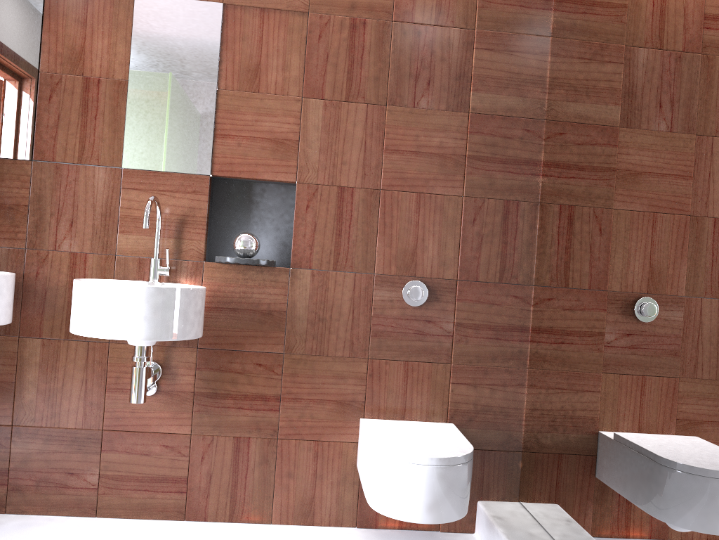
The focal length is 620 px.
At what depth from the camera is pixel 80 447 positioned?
7.39 ft

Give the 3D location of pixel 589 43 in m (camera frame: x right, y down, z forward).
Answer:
(0.75, -0.74, 2.04)

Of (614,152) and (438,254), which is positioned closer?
(614,152)

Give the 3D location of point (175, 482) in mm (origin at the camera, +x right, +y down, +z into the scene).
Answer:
(-673, 778, 2281)

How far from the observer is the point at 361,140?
2337 mm

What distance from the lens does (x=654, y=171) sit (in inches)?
62.7

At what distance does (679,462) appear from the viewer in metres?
1.40

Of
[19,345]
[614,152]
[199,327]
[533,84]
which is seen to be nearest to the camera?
[614,152]

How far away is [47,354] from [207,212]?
2.51 ft

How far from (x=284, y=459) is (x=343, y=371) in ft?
1.29

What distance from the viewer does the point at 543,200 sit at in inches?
92.4

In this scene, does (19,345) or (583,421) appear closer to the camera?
(583,421)

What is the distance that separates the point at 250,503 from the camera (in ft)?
7.55

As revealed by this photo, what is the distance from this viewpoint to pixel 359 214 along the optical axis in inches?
92.0

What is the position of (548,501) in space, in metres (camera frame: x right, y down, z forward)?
(0.64, 0.78, 2.10)

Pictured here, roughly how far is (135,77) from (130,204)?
0.46 m

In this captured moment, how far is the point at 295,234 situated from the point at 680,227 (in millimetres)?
1311

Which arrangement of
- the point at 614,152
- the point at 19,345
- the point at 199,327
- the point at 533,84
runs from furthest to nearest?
the point at 533,84 → the point at 19,345 → the point at 199,327 → the point at 614,152

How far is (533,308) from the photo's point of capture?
237 centimetres

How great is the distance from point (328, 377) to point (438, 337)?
44 cm

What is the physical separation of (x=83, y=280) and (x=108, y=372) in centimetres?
49

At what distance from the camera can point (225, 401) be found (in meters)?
2.29

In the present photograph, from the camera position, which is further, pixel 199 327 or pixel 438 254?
pixel 438 254
